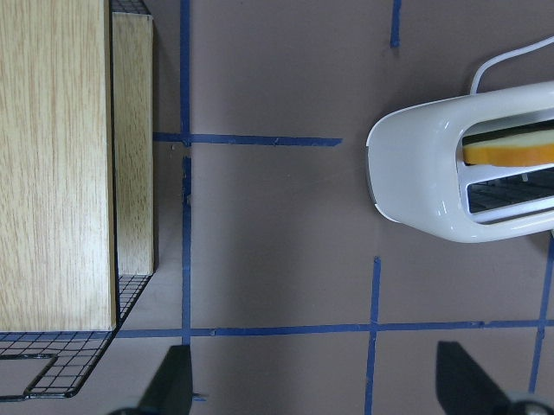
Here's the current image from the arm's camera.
Q: What margin of depth does the point at (x=401, y=325) have over the point at (x=19, y=304)?
A: 23.8 cm
Q: Point to a toaster.
A: (x=415, y=173)
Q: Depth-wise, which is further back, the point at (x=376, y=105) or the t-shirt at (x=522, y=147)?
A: I can't see the t-shirt here.
